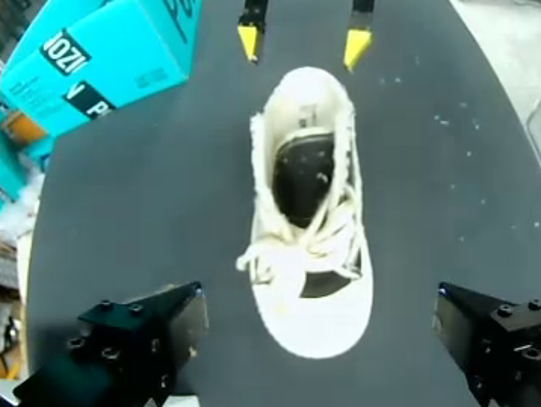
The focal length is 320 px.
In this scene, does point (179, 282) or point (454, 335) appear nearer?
point (454, 335)

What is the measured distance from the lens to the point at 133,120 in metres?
0.41

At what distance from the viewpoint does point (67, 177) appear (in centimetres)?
41.3

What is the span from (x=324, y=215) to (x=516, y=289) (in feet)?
0.65

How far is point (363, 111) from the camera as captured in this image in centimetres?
32.4

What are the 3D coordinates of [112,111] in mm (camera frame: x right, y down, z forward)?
(-248, -134, 435)

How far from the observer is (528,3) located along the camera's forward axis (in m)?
1.19

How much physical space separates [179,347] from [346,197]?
6.04 inches

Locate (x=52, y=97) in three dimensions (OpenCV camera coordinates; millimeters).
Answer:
(-332, -144, 375)

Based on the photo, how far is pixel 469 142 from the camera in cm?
27.9

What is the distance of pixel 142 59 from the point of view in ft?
1.18

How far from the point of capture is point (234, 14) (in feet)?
1.48

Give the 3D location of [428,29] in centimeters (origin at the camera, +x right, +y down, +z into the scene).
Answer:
(20.8, -23.6, 34.8)

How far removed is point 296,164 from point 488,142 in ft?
0.70

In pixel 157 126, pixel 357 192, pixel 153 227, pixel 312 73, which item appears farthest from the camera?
pixel 157 126

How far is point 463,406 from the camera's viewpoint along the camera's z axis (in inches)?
7.80

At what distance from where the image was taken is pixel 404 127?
0.999 ft

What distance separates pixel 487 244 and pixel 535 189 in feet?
0.28

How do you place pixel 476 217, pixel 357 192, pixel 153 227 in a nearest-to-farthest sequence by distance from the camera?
pixel 357 192 < pixel 476 217 < pixel 153 227

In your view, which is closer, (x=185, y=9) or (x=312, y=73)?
(x=312, y=73)

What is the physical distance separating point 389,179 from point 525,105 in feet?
4.10

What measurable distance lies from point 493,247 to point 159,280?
1.080ft

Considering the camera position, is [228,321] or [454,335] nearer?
[454,335]
